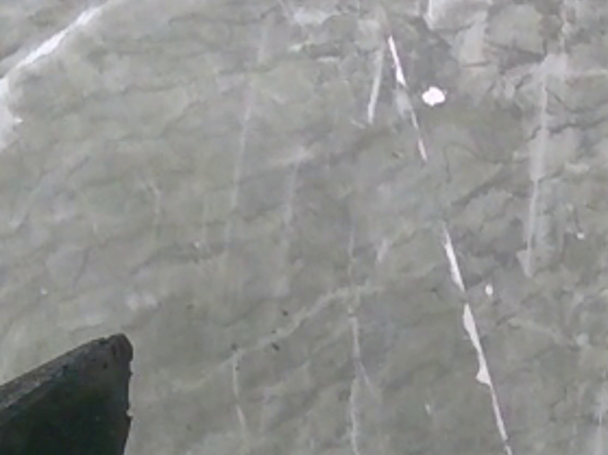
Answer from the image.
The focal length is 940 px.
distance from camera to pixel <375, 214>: 263 millimeters
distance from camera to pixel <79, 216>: 245 millimeters
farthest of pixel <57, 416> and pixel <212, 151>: pixel <212, 151>
